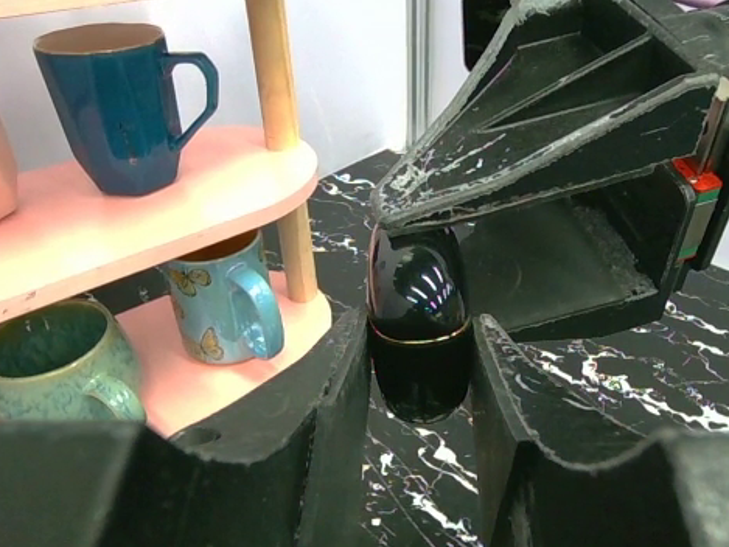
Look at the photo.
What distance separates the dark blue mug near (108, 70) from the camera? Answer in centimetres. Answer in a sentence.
The depth of the dark blue mug near (108, 70) is 39.4 centimeters.
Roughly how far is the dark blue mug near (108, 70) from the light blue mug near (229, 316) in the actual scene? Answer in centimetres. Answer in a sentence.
In the real scene, the dark blue mug near (108, 70) and the light blue mug near (229, 316) are separated by 21.0 centimeters, point to point.
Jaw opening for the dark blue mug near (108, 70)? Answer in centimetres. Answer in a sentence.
The physical width of the dark blue mug near (108, 70) comes out to 11.2 centimeters.
